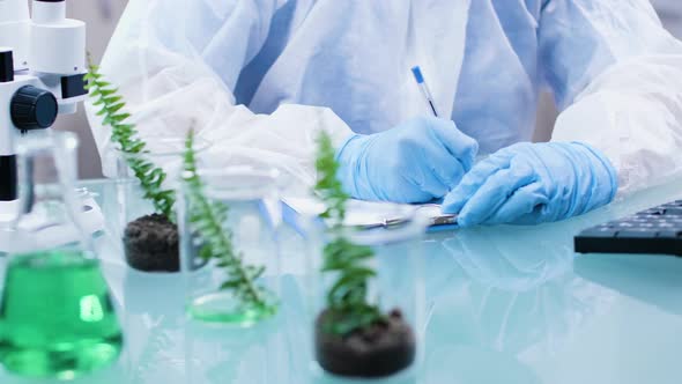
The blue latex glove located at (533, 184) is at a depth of 1236mm.
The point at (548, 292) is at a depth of 1025mm.
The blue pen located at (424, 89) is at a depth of 1610mm.
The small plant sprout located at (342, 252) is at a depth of 769mm.
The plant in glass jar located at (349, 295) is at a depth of 778mm.
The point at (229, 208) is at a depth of 865mm.
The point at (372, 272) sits 773mm from the camera.
